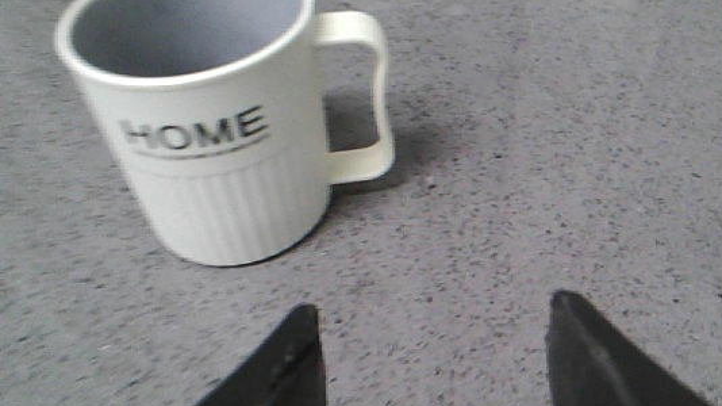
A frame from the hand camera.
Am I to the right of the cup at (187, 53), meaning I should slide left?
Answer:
Yes.
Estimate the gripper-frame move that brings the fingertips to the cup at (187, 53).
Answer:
3.8 inches to the left, 0.8 inches up, 6.5 inches forward.
